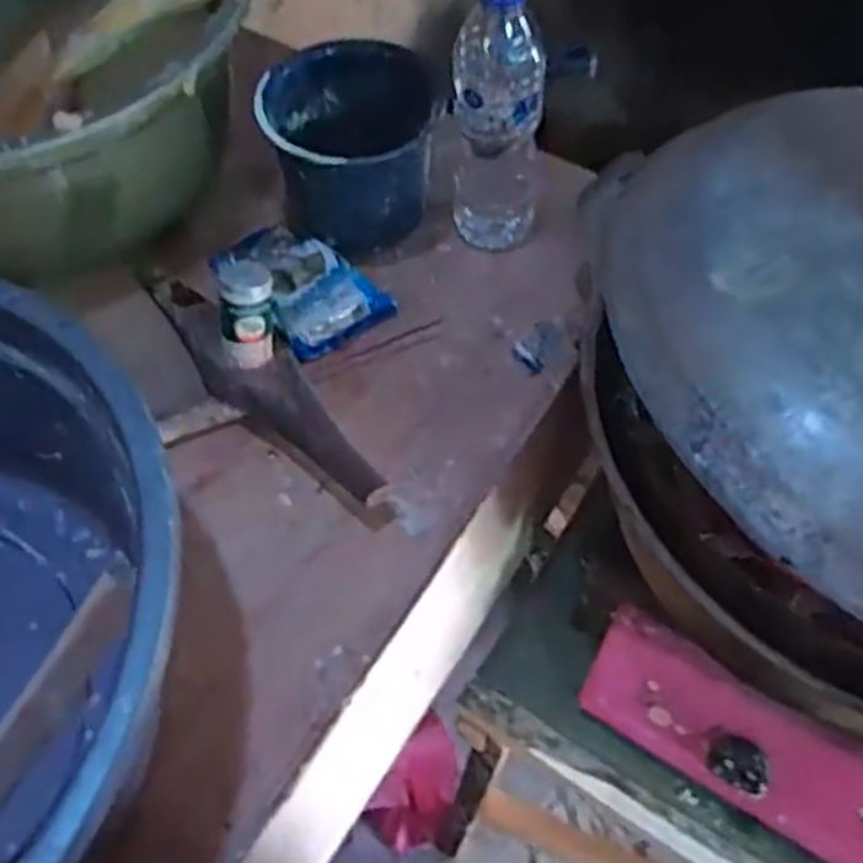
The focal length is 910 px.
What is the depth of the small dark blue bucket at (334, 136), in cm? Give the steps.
Opposite edges: (349, 39), (349, 259)
Physical size ≈ 17.6 cm
Apparent size = 259 - 39 = 220 px
Depth = focal length × physical size / apparent size = 910 × 17.6 / 220 = 72.8 cm
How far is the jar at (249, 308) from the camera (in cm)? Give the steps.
Opposite edges: (243, 260), (252, 370)
Physical size ≈ 7.7 cm
Apparent size = √((252 - 243)² + (370 - 260)²) = 110 px
Depth = focal length × physical size / apparent size = 910 × 7.7 / 110 = 63.7 cm
